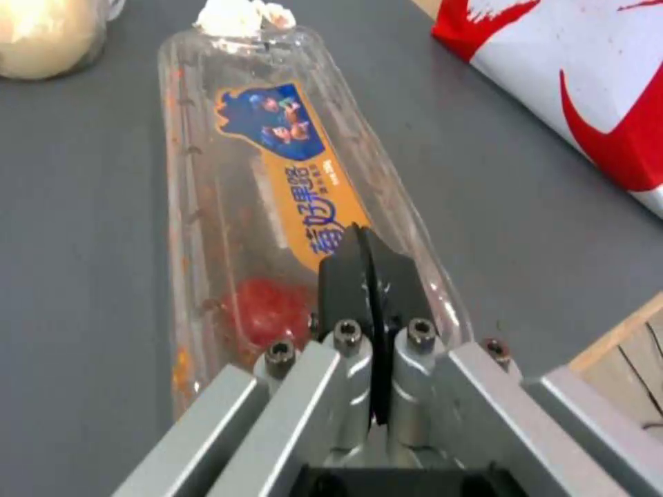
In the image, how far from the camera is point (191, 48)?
253mm

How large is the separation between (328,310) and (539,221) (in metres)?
0.193

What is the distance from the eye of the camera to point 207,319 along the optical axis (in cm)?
14.2

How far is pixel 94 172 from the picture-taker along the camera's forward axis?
0.572ft

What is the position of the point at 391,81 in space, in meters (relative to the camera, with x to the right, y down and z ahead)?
(0.054, -0.112, 0.296)

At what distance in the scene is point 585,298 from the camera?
0.197 m

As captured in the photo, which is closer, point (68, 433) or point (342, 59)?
point (68, 433)

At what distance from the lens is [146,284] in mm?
147

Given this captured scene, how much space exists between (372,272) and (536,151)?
23.8 centimetres

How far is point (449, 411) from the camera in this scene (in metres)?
0.084

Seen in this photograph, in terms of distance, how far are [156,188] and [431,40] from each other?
321mm

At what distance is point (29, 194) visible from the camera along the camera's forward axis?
0.160 meters

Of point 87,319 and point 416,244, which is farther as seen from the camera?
point 416,244

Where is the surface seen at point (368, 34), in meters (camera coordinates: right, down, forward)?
(0.039, -0.166, 0.343)

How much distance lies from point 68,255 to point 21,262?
0.054 feet

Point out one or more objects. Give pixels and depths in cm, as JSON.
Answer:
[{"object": "tray", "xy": [227, 208], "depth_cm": 18.1}]

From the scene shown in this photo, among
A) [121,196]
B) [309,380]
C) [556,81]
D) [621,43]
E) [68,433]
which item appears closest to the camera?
[309,380]

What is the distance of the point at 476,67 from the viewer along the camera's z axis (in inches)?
13.64
